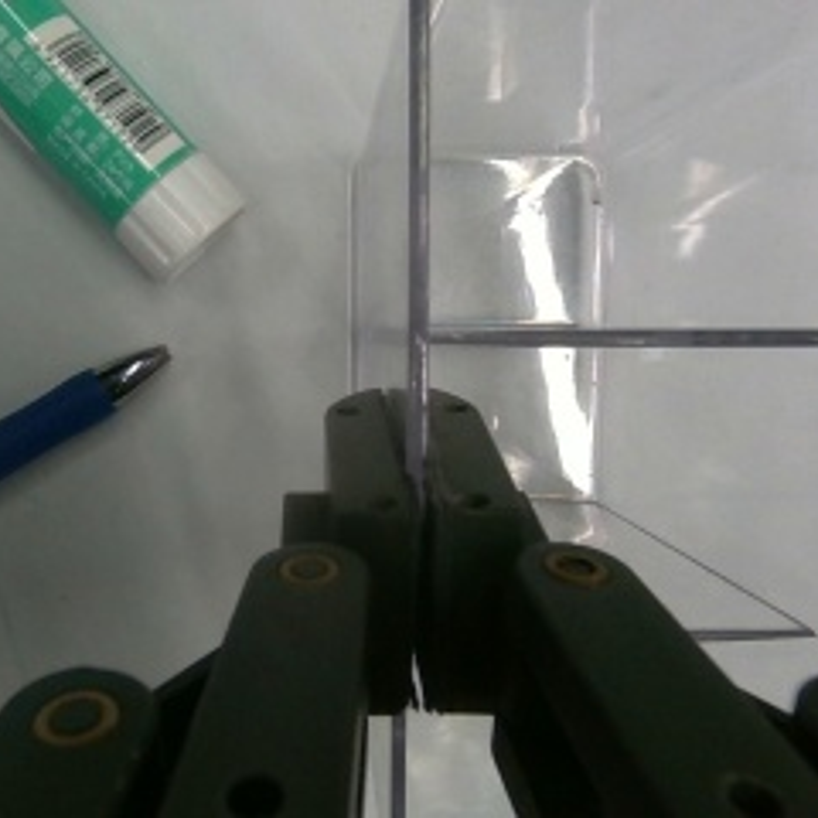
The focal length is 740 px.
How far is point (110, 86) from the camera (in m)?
0.14
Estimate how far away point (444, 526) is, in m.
0.08
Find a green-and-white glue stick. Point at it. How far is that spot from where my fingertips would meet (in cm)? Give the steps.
Where the fingertips would meet: pixel (387, 451), depth ≈ 11.2 cm
Green-and-white glue stick: pixel (15, 42), depth ≈ 13.6 cm
Ahead = object depth - fingertip depth = 13.6 - 11.2 = 2.4 cm
Right of the fingertips ≈ -6.7 cm
Down from the fingertips ≈ -7.4 cm
Distance = √(ahead² + right² + down²) = √(2.4² + (-6.7)² + (-7.4)²) = 10.3 cm
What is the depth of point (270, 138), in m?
0.17
